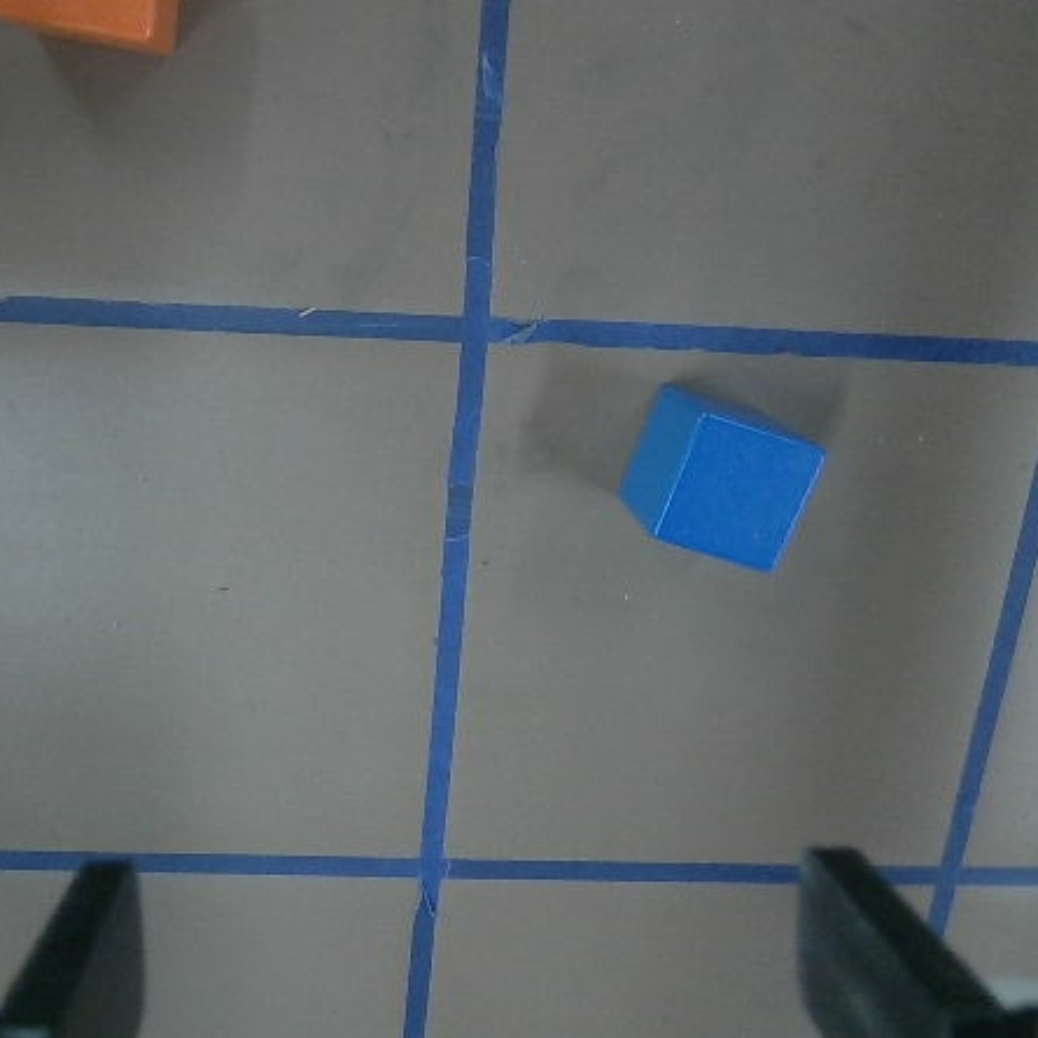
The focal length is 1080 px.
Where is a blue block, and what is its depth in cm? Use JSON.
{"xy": [717, 481], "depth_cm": 37.9}
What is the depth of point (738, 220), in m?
0.41
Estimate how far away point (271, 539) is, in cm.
43.3
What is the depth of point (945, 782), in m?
0.48
